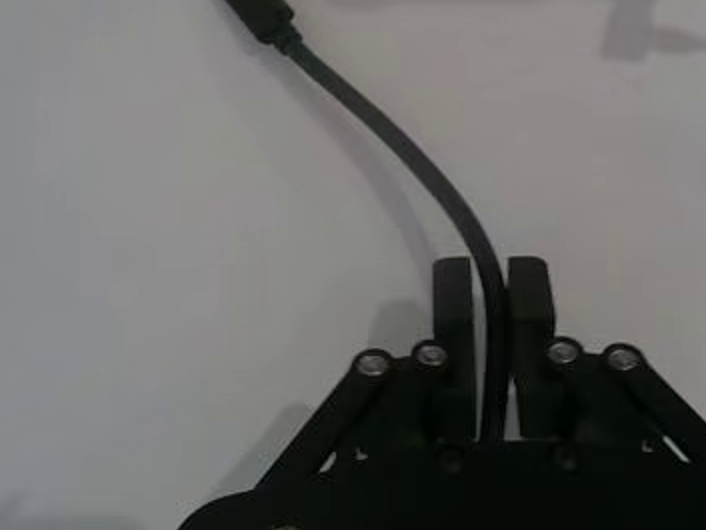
1. Work out how far the surface at [703, 299] is from the camera's viewpoint.
0.195 m
2. Work out how far the surface at [529, 195] is from the camera's viewpoint.
0.210 m
3. Work out how far the surface at [27, 123] is from the camera's viewpoint.
0.241 m
4. Work out how far the surface at [33, 413] is from the camera's viewpoint.
0.209 m
